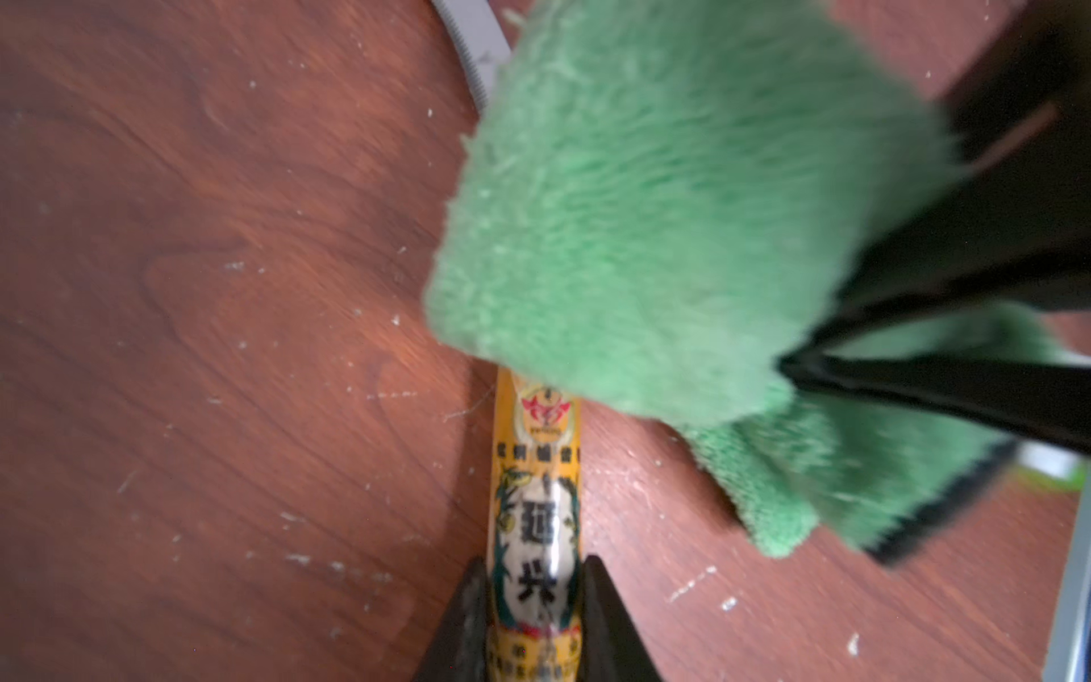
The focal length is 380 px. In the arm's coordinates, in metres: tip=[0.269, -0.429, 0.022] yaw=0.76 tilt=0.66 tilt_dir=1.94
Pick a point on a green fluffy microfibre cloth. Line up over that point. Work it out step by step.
Green fluffy microfibre cloth: pixel (637, 224)
Going straight down, the gripper lands at: (537, 568)
Gap right in the picture ≈ 0.004 m
Gap up in the picture ≈ 0.065 m
Picture right, in the arm's axes = (cos(yaw), sin(yaw)) = (cos(0.76), sin(0.76)) = (0.725, 0.689)
Picture up, in the arm's axes = (-sin(yaw), cos(yaw)) = (-0.689, 0.725)
Move = gap right * picture right + gap up * picture up = 0.004 * (0.725, 0.689) + 0.065 * (-0.689, 0.725) = (-0.042, 0.050) m
New position = tip + move = (0.269, -0.429) + (-0.042, 0.050) = (0.227, -0.379) m
Length of the move = sqrt((-0.042)^2 + 0.050^2) = 0.065 m
Already lined up (within 0.02 m)? 0.065 >= 0.02, so no
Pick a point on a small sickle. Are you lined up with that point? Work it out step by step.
Small sickle: pixel (533, 502)
Going straight down, the gripper lands at: (537, 568)
Gap right in the picture ≈ -0.006 m
Gap up in the picture ≈ 0.020 m
Picture right, in the arm's axes = (cos(yaw), sin(yaw)) = (cos(0.76), sin(0.76)) = (0.725, 0.689)
Picture up, in the arm's axes = (-sin(yaw), cos(yaw)) = (-0.689, 0.725)
Move = gap right * picture right + gap up * picture up = -0.006 * (0.725, 0.689) + 0.020 * (-0.689, 0.725) = (-0.018, 0.010) m
New position = tip + move = (0.269, -0.429) + (-0.018, 0.010) = (0.251, -0.419) m
Length of the move = sqrt((-0.018)^2 + 0.010^2) = 0.021 m
Lined up (within 0.02 m)? 0.021 >= 0.02, so no
